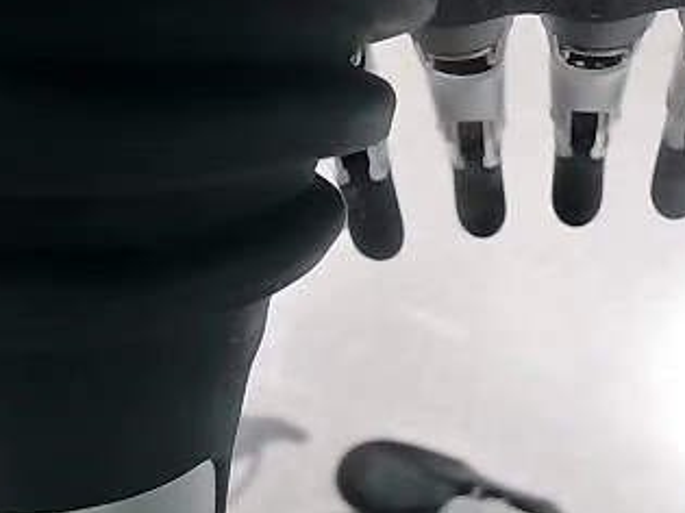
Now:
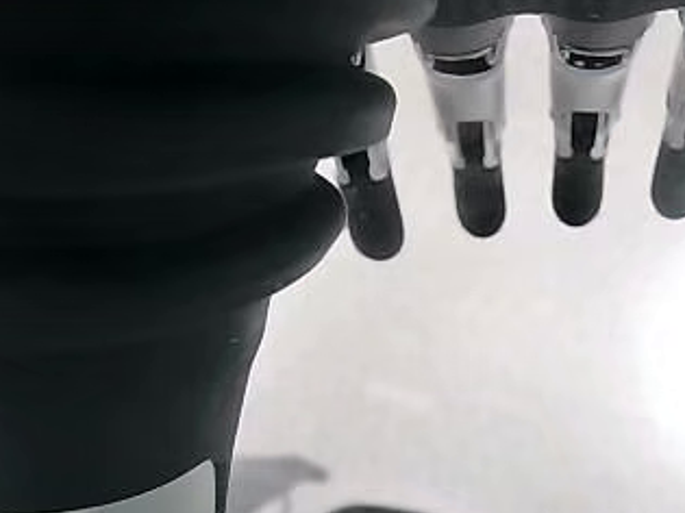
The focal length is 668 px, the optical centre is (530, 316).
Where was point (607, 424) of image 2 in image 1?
[640, 396]
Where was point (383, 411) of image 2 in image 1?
[426, 350]
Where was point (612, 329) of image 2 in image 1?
[658, 305]
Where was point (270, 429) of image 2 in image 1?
[315, 349]
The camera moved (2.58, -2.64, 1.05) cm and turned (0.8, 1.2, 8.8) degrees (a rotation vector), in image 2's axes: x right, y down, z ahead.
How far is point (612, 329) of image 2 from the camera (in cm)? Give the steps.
Same point in image 1: (658, 305)
Lens distortion: small
Corrected for the turn = (658, 305) rotated by (-0.8, -1.2, -8.8) degrees = (641, 296)
Shift in y = 296 - 329 = -33 px
Pixels from centre = 296 - 316 = -20 px
Depth = (focal length * move down - pixels from centre * move ahead) / shift = (668 * (-2.64) - (-20) * 1.05) / (-33) = (-1763.52 - (-21)) / (-33) = -1742.52 / (-33) = 52.8 cm
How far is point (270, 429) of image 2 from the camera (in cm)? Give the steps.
Same point in image 1: (315, 349)
Lens distortion: small
Corrected for the turn = (315, 349) rotated by (-0.8, -1.2, -8.8) degrees = (308, 392)
Shift in x = 308 - 270 = 38 px
Pixels from centre = 308 - 530 = -222 px
Depth = (focal length * move right - pixels from centre * move ahead) / shift = (668 * 2.58 - (-222) * 1.05) / 38 = (1723.44 - (-233.1)) / 38 = 1956.54 / 38 = 51.5 cm
